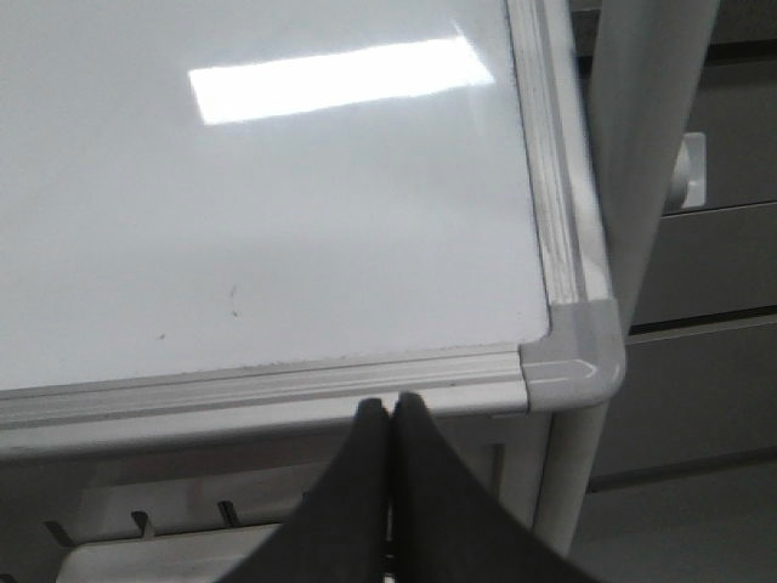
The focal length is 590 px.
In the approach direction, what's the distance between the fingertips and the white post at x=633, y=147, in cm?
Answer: 7.6 cm from the fingertips.
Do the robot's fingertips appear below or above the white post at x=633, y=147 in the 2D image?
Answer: The robot's fingertips appear below the white post at x=633, y=147 in the 2D image.
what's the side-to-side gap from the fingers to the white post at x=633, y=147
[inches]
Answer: My estimate is 2.7 in right.
